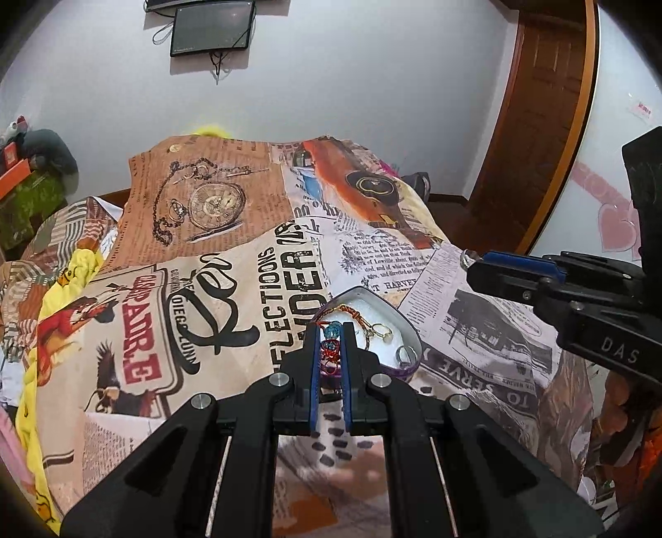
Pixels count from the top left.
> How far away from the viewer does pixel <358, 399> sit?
about 7.2 centimetres
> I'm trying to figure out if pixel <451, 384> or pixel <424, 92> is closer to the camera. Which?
pixel <451, 384>
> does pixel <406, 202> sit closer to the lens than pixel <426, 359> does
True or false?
false
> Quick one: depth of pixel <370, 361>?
about 9.3 centimetres
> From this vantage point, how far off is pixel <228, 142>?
about 65.8 centimetres
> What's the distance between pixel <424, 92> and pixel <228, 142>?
about 137.0 centimetres
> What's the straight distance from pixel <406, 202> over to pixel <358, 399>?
about 67.6 centimetres
